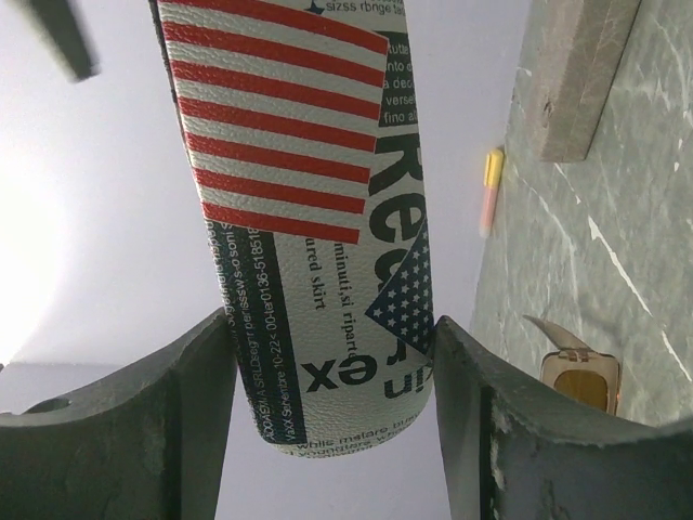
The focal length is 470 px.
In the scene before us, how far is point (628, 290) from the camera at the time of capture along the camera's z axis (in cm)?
26.2

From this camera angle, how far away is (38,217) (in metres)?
0.672

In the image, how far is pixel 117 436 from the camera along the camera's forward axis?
0.211ft

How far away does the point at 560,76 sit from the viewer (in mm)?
293

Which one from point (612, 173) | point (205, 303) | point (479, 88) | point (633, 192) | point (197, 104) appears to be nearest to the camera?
point (197, 104)

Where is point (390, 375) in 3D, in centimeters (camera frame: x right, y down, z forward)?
(1.2, 3.3, 13.2)

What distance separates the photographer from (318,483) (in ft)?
2.332

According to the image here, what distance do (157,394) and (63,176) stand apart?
66.5 cm

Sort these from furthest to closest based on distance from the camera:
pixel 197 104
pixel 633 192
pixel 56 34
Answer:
pixel 633 192 > pixel 197 104 > pixel 56 34

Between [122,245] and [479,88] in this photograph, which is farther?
[122,245]

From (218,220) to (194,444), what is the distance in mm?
51

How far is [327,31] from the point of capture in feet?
0.329

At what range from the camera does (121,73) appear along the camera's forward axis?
1.802ft

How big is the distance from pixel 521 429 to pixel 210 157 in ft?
0.278

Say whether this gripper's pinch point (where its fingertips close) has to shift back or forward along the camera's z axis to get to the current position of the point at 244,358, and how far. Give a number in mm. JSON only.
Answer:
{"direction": "back", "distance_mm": 23}

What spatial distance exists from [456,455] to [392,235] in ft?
0.181

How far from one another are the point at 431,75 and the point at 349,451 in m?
0.497

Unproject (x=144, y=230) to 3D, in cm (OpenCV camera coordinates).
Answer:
(-28.8, -4.2, 67.3)

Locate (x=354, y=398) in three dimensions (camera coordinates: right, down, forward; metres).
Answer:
(0.002, 0.039, 0.130)

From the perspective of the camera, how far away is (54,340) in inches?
32.10

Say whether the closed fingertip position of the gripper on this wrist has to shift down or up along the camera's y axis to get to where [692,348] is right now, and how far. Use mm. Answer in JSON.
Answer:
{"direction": "down", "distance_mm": 21}

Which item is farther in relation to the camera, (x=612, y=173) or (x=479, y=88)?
(x=479, y=88)

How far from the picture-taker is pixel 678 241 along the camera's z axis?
0.217 m

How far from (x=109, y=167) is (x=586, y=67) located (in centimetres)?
57.0

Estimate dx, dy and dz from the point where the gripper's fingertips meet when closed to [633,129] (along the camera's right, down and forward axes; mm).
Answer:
(167, -93, 113)

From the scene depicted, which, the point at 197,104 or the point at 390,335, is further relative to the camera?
the point at 390,335

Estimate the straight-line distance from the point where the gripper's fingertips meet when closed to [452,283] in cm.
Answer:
59.3
